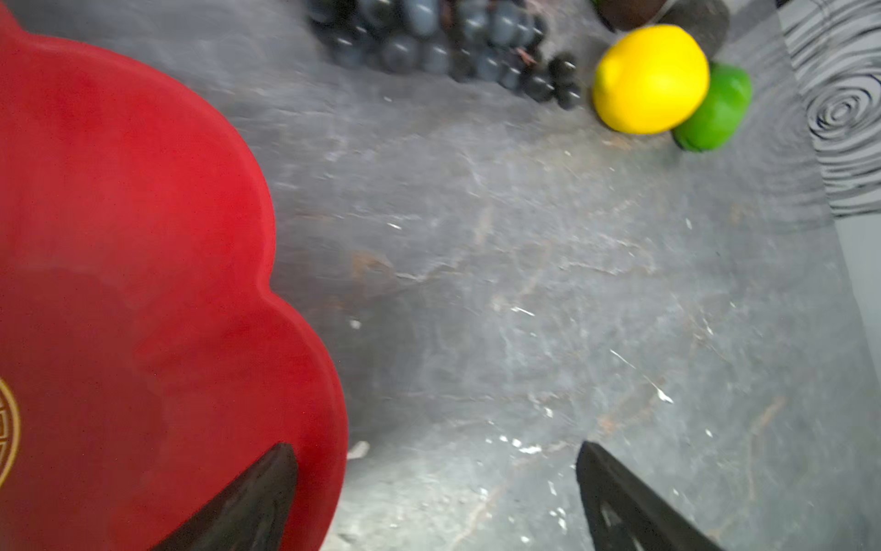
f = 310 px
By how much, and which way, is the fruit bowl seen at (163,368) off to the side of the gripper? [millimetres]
97 millimetres left
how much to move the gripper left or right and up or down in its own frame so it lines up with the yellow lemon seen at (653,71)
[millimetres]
146 millimetres right, 111 millimetres up
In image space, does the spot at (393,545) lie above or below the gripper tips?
Below
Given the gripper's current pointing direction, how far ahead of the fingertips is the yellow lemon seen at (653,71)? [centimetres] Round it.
18 centimetres
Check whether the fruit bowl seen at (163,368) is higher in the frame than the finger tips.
Yep
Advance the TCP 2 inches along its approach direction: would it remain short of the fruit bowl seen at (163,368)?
Nope
